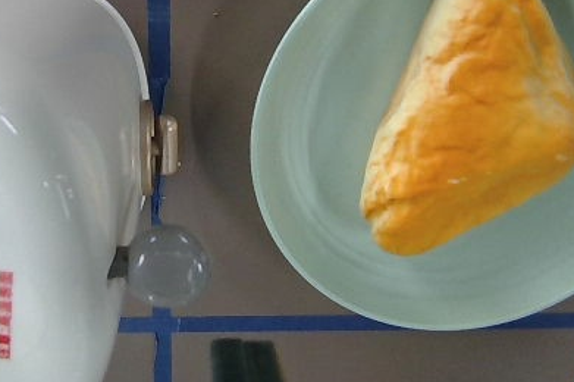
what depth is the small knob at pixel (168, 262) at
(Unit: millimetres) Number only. 183
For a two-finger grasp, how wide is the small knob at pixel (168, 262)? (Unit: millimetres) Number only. 22
